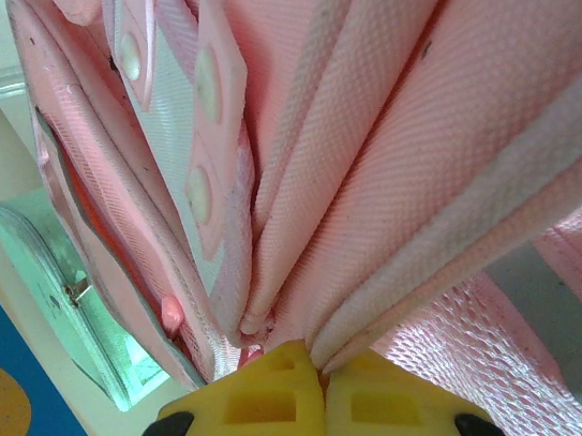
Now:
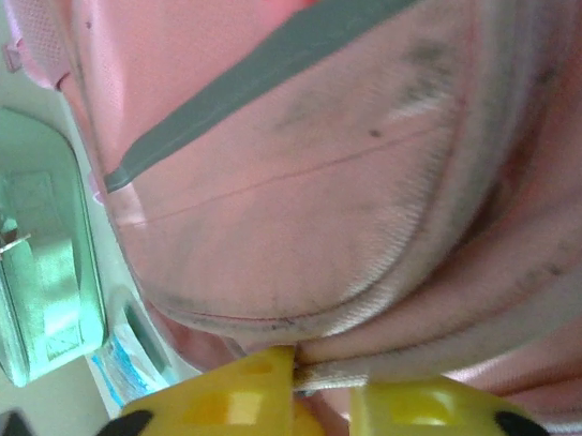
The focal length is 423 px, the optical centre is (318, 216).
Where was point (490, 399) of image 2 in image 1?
on the gripper
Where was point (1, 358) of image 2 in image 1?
[104, 387]
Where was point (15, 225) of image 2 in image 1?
[84, 275]
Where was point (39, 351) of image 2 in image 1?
[132, 378]
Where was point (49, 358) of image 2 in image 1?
[142, 383]
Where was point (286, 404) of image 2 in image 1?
on the gripper
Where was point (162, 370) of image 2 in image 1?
hidden
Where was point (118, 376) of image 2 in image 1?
hidden
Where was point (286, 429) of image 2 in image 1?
on the gripper
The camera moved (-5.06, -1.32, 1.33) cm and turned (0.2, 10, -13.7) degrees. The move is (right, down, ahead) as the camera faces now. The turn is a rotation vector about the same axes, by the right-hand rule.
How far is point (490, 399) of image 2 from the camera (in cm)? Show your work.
Match in image 1: it moves with the camera, so can't triangulate
Estimated depth ~ 6.8 cm
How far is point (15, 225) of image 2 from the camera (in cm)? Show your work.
Match in image 1: (84, 275)
Lens distortion: small
Corrected for the turn = (84, 275) rotated by (-0.2, -10, 13.7) degrees = (-32, 210)
Disparity in x = -32 - 15 = -47 px
Pixels from centre = -32 - 318 = -350 px
Depth = (focal length * move right - pixels from centre * move ahead) / disparity = (423 * (-5.06) - (-350) * 1.33) / (-47) = (-2140.38 - (-465.5)) / (-47) = -1674.88 / (-47) = 35.6 cm
